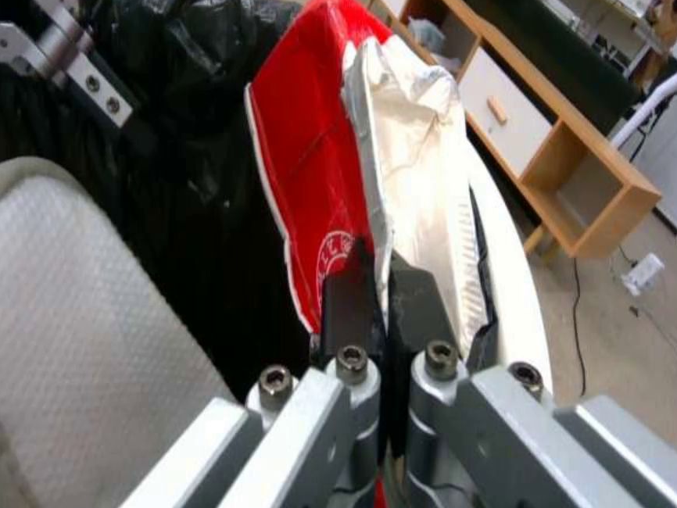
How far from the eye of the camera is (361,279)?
122 mm

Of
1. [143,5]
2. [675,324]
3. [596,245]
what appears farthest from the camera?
[675,324]

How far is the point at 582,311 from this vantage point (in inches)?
57.21

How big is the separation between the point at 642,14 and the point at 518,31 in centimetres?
101.2

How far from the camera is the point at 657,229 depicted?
120.92 inches

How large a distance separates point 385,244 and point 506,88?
63.89 inches

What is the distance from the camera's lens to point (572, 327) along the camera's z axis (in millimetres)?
1339

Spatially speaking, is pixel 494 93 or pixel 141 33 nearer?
pixel 141 33

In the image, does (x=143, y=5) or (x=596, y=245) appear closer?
(x=143, y=5)

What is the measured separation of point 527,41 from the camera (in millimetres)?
1774

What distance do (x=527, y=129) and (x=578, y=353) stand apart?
636 mm

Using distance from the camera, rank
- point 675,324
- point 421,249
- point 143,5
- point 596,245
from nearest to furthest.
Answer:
1. point 421,249
2. point 143,5
3. point 596,245
4. point 675,324

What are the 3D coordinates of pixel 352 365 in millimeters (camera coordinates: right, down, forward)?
(3, 20, 90)

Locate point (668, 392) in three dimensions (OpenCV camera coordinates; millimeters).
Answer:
(1244, 393, 1415)

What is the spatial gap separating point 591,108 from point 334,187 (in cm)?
180.1

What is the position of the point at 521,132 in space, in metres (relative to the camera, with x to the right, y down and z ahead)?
(0.702, -0.348, 1.458)

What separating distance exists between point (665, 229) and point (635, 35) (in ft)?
5.010

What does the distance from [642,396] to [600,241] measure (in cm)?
42.2

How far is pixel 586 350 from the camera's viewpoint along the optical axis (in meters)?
1.288

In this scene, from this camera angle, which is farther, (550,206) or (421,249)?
(550,206)

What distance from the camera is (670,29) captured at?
241.8 centimetres

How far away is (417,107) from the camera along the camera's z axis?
142 millimetres

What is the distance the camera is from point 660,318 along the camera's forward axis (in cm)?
185.8
